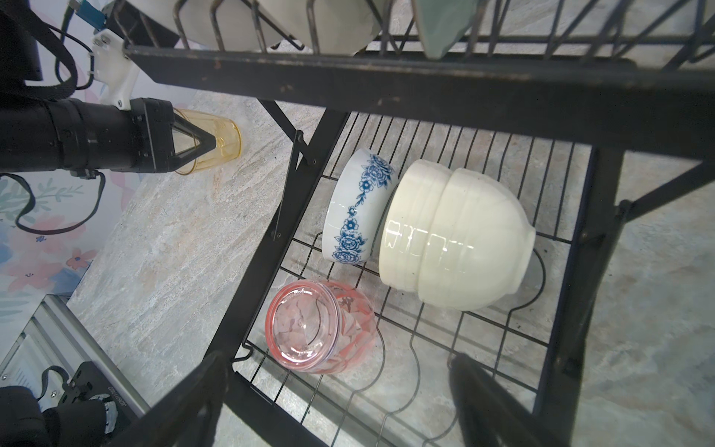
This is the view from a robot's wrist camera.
With respect to the gripper's fingertips, which is closer: the amber tumbler at [222, 135] or the blue-patterned bowl at [355, 208]? the blue-patterned bowl
In the camera image, is the pink tumbler at [317, 325] up or down from the amber tumbler at [222, 135]? down
Is the gripper to the left or right of the pink tumbler at [317, 325] in the image? right
Relative to where the amber tumbler at [222, 135] is, is the pink tumbler at [317, 325] farther from the lens or closer to it? closer
